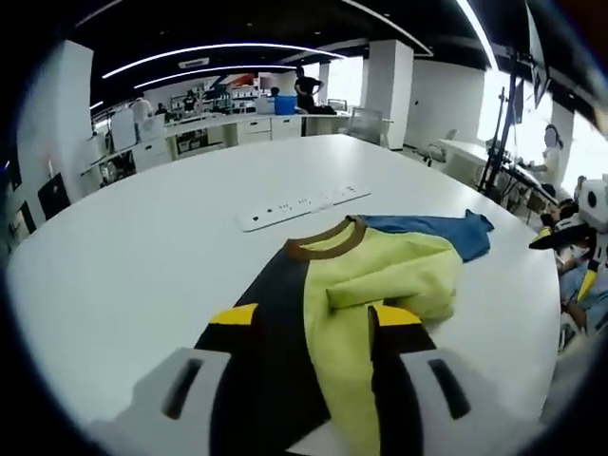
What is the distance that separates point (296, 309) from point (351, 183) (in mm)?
361

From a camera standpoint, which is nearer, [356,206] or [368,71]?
[356,206]

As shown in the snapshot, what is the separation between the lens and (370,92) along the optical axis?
3694 millimetres

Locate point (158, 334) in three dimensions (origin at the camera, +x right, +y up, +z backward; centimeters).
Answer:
(-17.6, -12.6, -15.0)

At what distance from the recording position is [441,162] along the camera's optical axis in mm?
2400

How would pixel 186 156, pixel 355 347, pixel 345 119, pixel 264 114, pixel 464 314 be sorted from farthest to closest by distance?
pixel 186 156 > pixel 345 119 > pixel 264 114 > pixel 464 314 > pixel 355 347

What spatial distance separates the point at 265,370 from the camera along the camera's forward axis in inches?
5.65

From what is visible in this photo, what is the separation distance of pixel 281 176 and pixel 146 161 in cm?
179.5

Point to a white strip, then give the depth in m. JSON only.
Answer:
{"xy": [302, 202], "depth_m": 0.397}

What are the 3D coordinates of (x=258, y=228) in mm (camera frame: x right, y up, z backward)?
(-89, -7, -322)

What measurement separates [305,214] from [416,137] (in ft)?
16.977

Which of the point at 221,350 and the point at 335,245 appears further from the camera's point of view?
the point at 335,245

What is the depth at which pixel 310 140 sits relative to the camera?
0.886m

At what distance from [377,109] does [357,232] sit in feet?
14.695

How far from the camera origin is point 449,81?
2.885 m

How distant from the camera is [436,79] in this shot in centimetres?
312.6

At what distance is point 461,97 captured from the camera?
2858mm

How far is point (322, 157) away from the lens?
661mm
